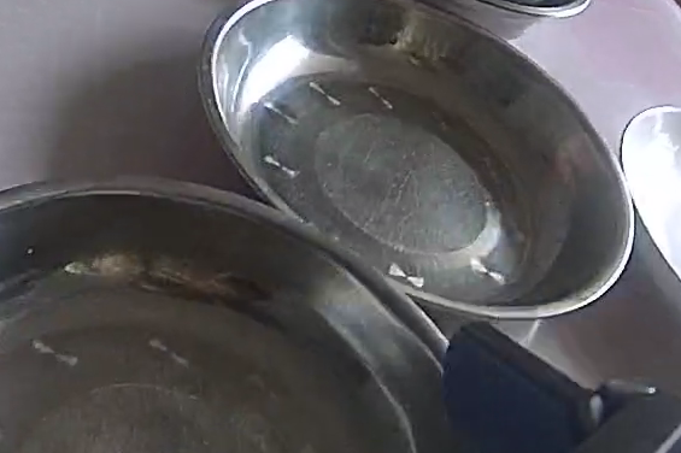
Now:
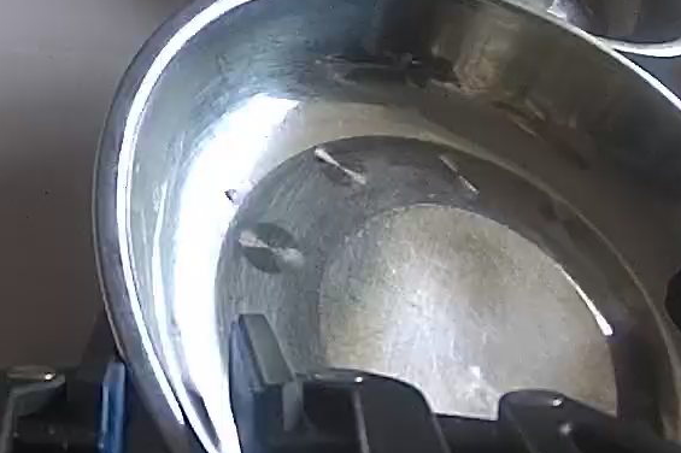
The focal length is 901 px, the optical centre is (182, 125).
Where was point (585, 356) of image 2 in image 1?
out of view
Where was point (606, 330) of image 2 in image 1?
out of view
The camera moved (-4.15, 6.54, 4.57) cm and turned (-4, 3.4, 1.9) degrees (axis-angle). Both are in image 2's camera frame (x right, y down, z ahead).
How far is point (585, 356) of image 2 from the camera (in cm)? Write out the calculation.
In image 1: out of view, so can't triangulate
Estimated depth ≈ 19.5 cm
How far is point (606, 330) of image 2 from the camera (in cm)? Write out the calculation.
In image 1: out of view, so can't triangulate
Estimated depth ≈ 20.1 cm
